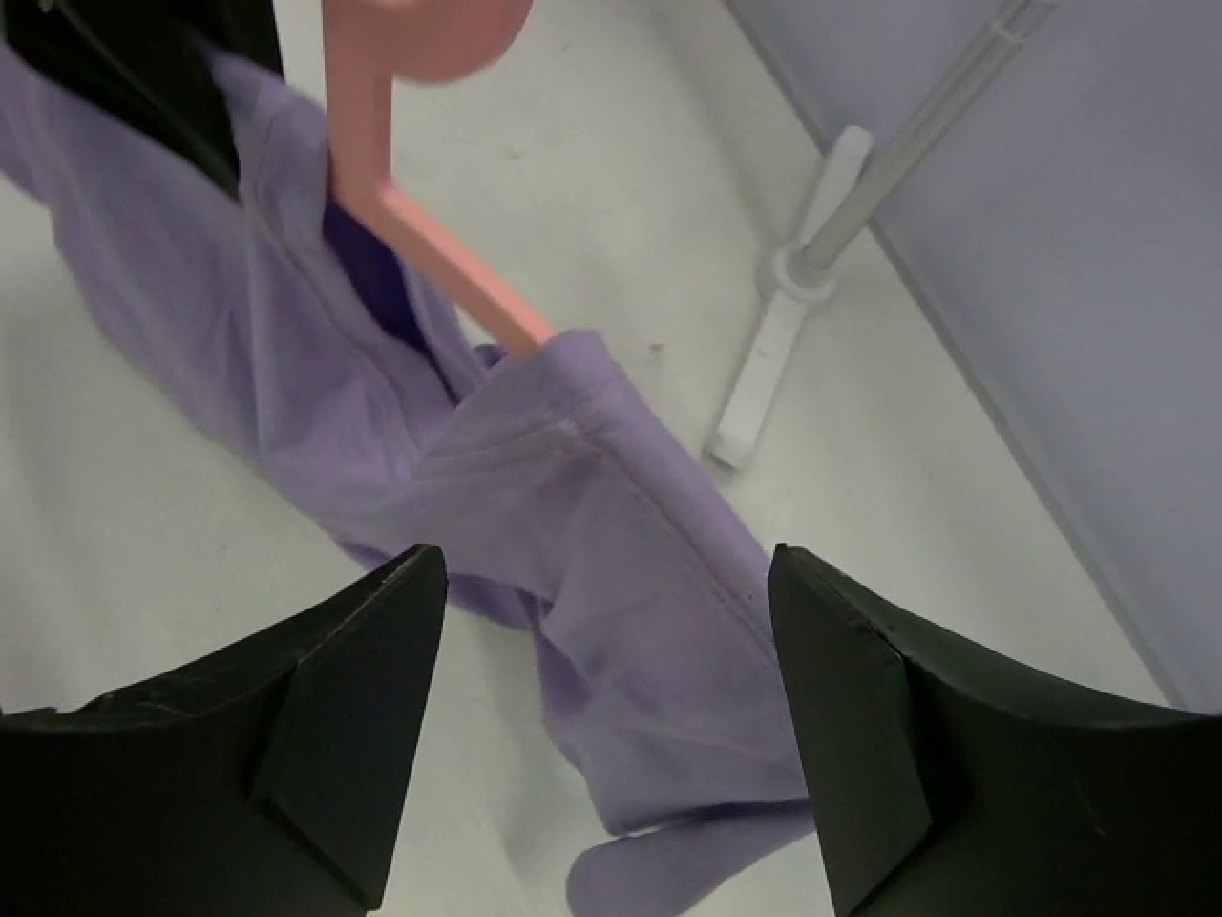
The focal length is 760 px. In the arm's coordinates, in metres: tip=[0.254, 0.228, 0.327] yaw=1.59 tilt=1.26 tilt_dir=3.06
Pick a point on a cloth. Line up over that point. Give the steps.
Cloth: at (363, 430)
Going straight down, the gripper lands at: (442, 695)
Offset right in the picture ≈ -0.054 m
Offset up in the picture ≈ 0.072 m
Picture right, in the arm's axes = (cos(yaw), sin(yaw)) = (cos(1.59), sin(1.59)) = (-0.019, 1.000)
Picture up, in the arm's axes = (-sin(yaw), cos(yaw)) = (-1.000, -0.019)
Move = offset right × picture right + offset up × picture up = -0.054 × (-0.019, 1.000) + 0.072 × (-1.000, -0.019) = (-0.071, -0.055) m
Goal = tip + move = (0.254, 0.228) + (-0.071, -0.055) = (0.183, 0.173) m
Distance to move = √((-0.071)² + (-0.055)²) = 0.090 m
Lined up already (within 0.02 m)? 0.090 ≥ 0.02, so no
